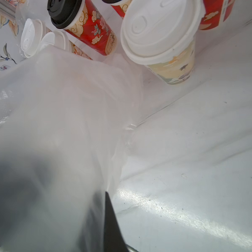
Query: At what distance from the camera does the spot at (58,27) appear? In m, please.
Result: About 0.257 meters.
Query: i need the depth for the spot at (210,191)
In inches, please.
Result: Estimated at 11.3 inches.
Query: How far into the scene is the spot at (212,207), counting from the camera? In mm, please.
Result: Looks like 285 millimeters.
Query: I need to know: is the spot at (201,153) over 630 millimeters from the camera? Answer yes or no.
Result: No.
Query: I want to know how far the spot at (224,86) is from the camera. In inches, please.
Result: Close to 11.2 inches.
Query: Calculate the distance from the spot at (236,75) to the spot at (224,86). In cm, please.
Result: About 2.1 centimeters apart.
